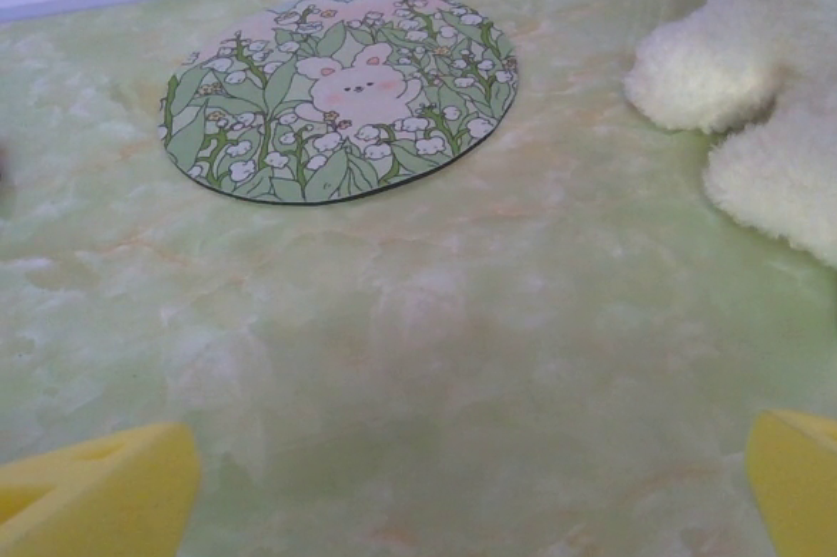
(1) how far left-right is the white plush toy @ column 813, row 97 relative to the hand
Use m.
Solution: That's 0.114 meters to the right.
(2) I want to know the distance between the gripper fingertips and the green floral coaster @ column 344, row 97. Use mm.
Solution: 216 millimeters.
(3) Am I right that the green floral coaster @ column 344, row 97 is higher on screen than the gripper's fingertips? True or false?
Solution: True.
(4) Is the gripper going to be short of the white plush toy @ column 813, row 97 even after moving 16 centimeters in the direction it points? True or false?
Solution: false
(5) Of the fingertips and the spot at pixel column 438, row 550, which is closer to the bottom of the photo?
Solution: The spot at pixel column 438, row 550 is nearer the bottom of the photo than the fingertips.
